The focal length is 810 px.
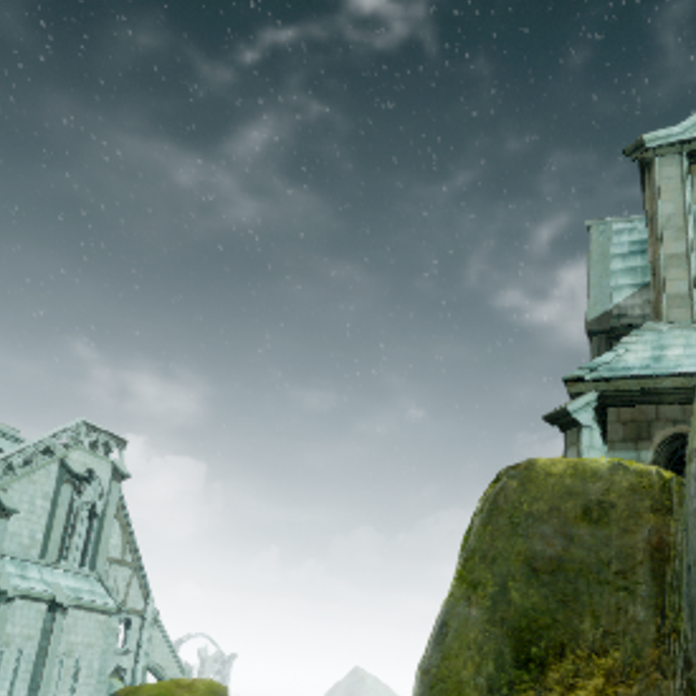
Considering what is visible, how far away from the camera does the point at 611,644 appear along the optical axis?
2315 millimetres

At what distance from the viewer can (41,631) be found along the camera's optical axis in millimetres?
32104

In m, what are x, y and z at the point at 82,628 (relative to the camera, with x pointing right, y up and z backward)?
(-11.47, -12.19, -34.26)

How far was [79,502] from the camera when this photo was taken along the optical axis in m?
36.2

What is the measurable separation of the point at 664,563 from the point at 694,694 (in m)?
0.48

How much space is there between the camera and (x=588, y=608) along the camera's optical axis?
8.06 feet

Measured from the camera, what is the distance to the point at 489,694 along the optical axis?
2.24 meters

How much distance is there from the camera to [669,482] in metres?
2.74

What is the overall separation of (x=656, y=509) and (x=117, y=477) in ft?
123

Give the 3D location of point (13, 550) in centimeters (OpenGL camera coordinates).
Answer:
(-1363, -834, -3247)

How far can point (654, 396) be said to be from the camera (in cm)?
1373

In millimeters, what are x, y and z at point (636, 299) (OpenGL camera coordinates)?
(9037, 1426, -25684)

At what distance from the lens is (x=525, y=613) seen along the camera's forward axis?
2.48 metres

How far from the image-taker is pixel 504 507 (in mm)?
2896
